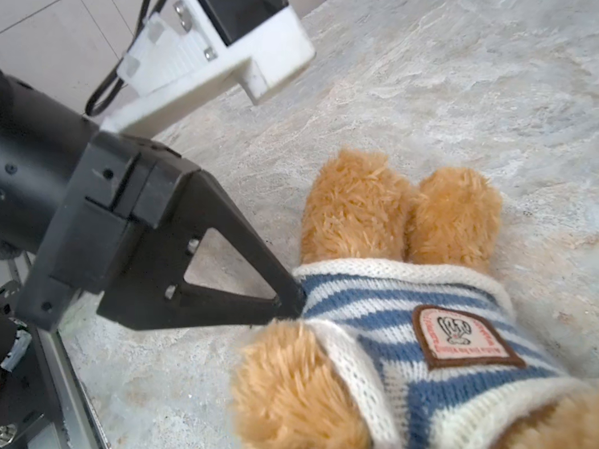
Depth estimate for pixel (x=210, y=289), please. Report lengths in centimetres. Somewhere near 17.7 cm.
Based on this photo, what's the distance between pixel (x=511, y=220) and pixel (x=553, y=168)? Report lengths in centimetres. Close to 6.1 cm.
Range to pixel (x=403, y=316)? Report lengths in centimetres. 14.3 cm from the camera.
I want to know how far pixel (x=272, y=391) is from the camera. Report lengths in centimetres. The camera is 10.4 cm from pixel (x=272, y=391).
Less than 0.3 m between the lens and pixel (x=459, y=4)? no
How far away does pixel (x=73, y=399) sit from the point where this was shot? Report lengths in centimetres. Maybe 30.7 cm.
